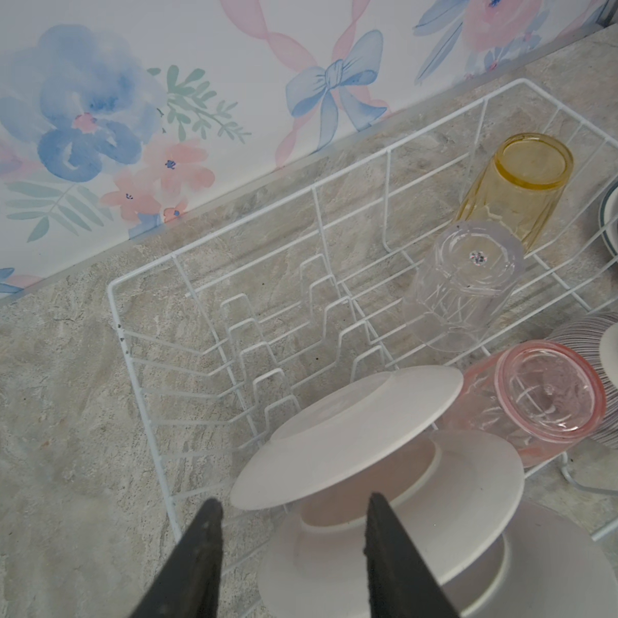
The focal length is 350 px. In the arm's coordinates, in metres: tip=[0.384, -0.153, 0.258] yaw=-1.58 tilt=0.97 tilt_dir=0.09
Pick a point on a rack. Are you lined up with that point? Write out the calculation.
Rack: pixel (259, 316)
Spot straight below the gripper: (314, 518)
Gap right in the image ≈ -0.062 m
Gap up in the image ≈ 0.191 m
Image right, in the arm's axes = (cos(yaw), sin(yaw)) = (cos(-1.58), sin(-1.58)) = (-0.009, -1.000)
Image up, in the arm's axes = (-sin(yaw), cos(yaw)) = (1.000, -0.009)
Move = gap right × image right + gap up × image up = -0.062 × (-0.009, -1.000) + 0.191 × (1.000, -0.009) = (0.192, 0.060) m
Target = tip + move = (0.384, -0.153) + (0.192, 0.060) = (0.576, -0.093) m
Length of the move = √(0.192² + 0.060²) = 0.201 m
Lined up (within 0.02 m)? 0.201 ≥ 0.02, so no
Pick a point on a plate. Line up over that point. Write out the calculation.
Plate: pixel (455, 509)
Spot straight below the gripper: (314, 518)
Gap right in the image ≈ 0.071 m
Gap up in the image ≈ 0.003 m
Image right, in the arm's axes = (cos(yaw), sin(yaw)) = (cos(-1.58), sin(-1.58)) = (-0.009, -1.000)
Image up, in the arm's axes = (-sin(yaw), cos(yaw)) = (1.000, -0.009)
Move = gap right × image right + gap up × image up = 0.071 × (-0.009, -1.000) + 0.003 × (1.000, -0.009) = (0.002, -0.071) m
Target = tip + move = (0.384, -0.153) + (0.002, -0.071) = (0.386, -0.224) m
Length of the move = √(0.002² + (-0.071)²) = 0.071 m
Lined up already (within 0.02 m)? 0.071 ≥ 0.02, so no
